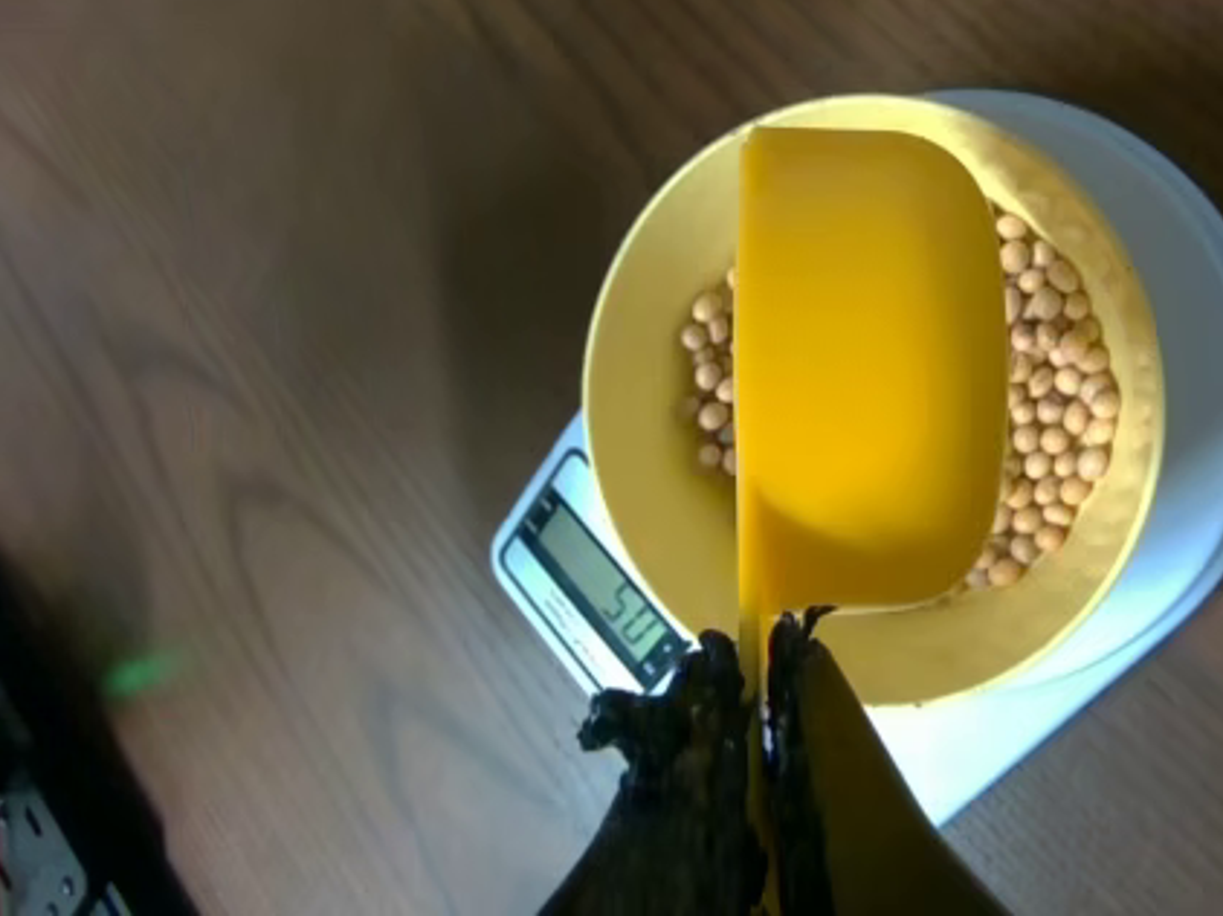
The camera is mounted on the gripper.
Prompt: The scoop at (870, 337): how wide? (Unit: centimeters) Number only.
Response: 3.0

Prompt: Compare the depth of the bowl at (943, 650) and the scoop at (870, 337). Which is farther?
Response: bowl

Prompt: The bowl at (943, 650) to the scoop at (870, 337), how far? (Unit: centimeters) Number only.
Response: 11.1

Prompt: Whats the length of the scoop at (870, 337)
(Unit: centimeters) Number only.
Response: 5.5

